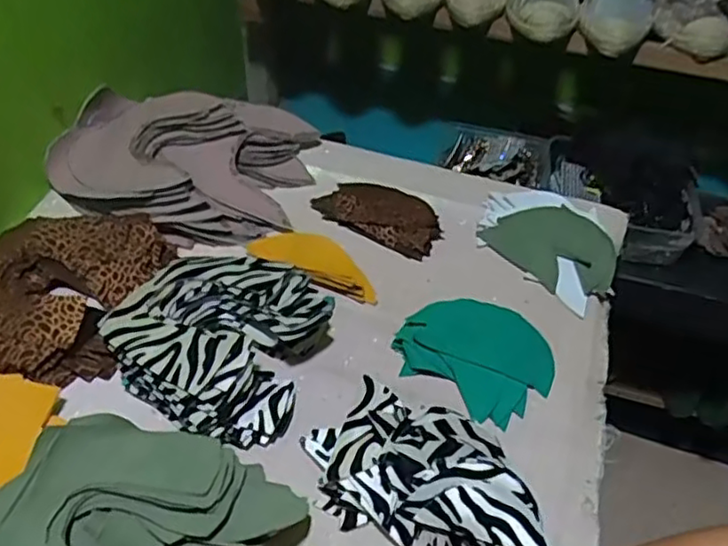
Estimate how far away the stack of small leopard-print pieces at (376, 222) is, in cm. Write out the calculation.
Endpoints: (311, 199), (429, 254)
Real size ≈ 14.6 cm
Size in the image = sqrt((429 - 311)^2 + (254 - 199)^2) = 130 px
Focal length ≈ 670 px
Distance from the camera = focal length * real size / size in the image = 670 * 14.6 / 130 = 75.2 cm
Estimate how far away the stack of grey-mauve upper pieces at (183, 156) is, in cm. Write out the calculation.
Endpoints: (62, 133), (312, 184)
Real size ≈ 28.3 cm
Size in the image = sqrt((312 - 62)^2 + (184 - 133)^2) = 255 px
Distance from the camera = focal length * real size / size in the image = 670 * 28.3 / 255 = 74.4 cm
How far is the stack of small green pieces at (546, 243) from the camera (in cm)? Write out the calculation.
Endpoints: (503, 217), (606, 293)
Real size ≈ 13.7 cm
Size in the image = sqrt((606 - 503)^2 + (293 - 217)^2) = 128 px
Distance from the camera = focal length * real size / size in the image = 670 * 13.7 / 128 = 71.7 cm
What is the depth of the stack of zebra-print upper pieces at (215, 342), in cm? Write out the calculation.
Endpoints: (97, 325), (329, 325)
Real size ≈ 20.6 cm
Size in the image = 329 - 97 = 232 px
Distance from the camera = focal length * real size / size in the image = 670 * 20.6 / 232 = 59.5 cm
